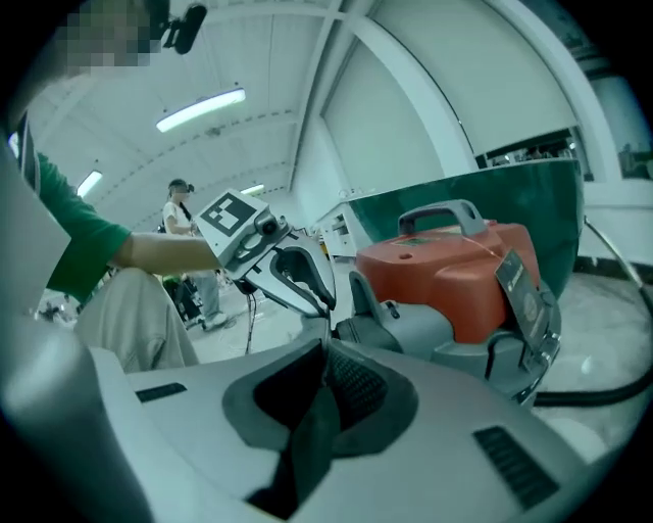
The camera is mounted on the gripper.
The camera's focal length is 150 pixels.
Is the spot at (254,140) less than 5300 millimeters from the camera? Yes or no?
Yes
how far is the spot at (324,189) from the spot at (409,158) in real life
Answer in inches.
72.9 inches
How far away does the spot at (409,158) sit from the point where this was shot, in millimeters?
1167 millimeters
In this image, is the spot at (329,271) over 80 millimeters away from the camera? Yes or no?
Yes
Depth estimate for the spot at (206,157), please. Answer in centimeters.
223.7 centimeters
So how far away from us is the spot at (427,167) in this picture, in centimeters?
105.3 centimeters
